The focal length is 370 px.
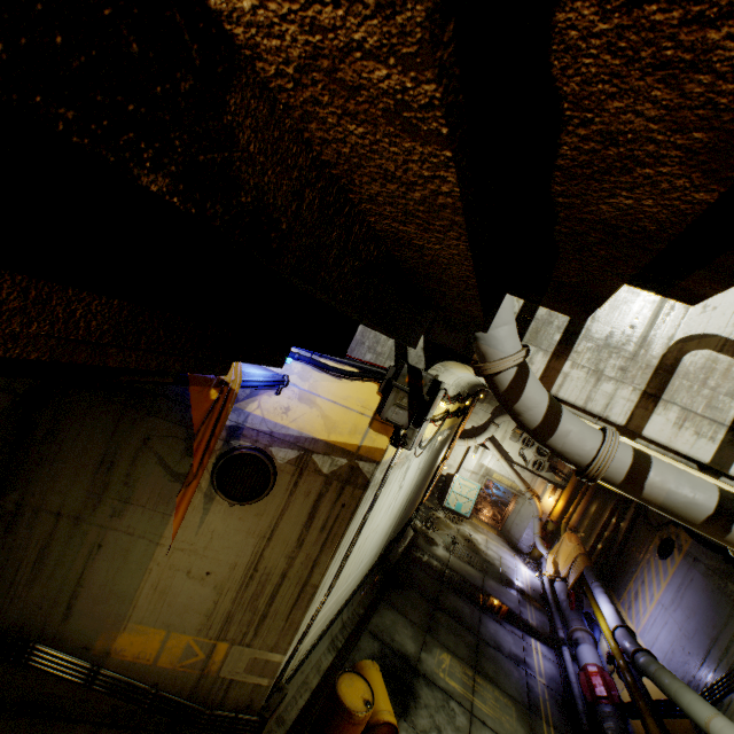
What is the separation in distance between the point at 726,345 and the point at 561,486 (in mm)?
18860

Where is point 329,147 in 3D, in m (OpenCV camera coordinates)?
(-0.07, -0.42, 0.70)

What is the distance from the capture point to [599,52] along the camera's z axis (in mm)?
552

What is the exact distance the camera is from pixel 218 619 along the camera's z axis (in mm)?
5223

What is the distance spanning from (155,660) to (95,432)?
338 cm

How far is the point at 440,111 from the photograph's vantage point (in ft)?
1.52

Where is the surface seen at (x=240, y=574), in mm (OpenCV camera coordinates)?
(-1785, 2915, 5168)

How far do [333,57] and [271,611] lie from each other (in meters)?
6.46

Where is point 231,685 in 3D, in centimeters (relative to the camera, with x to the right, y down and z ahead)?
(-202, 473, 545)

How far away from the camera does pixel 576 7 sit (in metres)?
0.51

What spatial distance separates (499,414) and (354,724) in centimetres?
1718

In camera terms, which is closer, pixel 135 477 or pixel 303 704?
pixel 135 477

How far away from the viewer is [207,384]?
11.5 feet

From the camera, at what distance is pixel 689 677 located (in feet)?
30.8

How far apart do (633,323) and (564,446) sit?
1.74 metres

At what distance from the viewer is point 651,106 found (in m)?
0.59

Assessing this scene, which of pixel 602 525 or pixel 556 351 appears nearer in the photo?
pixel 556 351

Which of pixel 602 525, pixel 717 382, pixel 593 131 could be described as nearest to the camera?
pixel 593 131

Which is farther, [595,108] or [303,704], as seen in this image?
[303,704]

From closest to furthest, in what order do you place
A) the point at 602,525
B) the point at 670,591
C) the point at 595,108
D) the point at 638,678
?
the point at 595,108
the point at 638,678
the point at 670,591
the point at 602,525

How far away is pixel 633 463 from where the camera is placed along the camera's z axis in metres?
3.72

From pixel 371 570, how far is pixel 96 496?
8269 mm

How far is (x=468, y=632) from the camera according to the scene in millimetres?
11438
